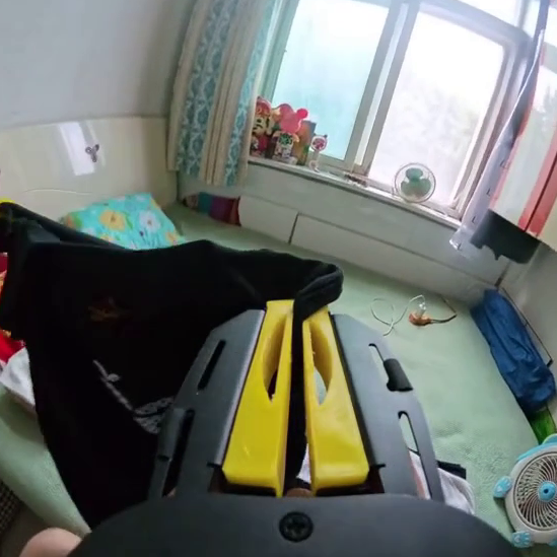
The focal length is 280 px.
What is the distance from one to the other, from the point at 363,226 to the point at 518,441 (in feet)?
4.12

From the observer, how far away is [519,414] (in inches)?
29.48

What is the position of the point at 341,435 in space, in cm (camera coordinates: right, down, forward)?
(1.5, 3.9, 6.2)

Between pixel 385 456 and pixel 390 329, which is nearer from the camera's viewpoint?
pixel 385 456

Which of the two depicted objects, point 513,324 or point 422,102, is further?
point 422,102

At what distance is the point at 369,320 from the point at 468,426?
575mm

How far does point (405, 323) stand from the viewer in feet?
3.82

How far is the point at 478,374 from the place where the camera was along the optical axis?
3.027ft

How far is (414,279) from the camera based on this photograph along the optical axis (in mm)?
1519

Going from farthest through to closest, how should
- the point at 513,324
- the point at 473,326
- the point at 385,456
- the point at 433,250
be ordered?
the point at 433,250 → the point at 473,326 → the point at 513,324 → the point at 385,456

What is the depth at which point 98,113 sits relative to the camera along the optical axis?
3.458 feet

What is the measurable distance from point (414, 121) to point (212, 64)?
3.848 feet

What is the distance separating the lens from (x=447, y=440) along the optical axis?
2.113ft

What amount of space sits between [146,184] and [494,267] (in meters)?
2.04

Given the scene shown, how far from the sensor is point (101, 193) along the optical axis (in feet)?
3.93

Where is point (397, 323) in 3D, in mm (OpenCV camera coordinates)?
(517, 188, 1154)

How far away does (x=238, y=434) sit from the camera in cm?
6.4

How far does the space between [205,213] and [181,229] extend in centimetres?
29.1

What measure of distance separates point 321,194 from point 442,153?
2.612ft

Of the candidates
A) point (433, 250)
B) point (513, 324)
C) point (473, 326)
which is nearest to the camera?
point (513, 324)

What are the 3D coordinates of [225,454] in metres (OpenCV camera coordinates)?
(-0.014, 0.042, 0.060)

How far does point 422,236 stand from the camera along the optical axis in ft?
4.69

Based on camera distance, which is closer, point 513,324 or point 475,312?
point 513,324
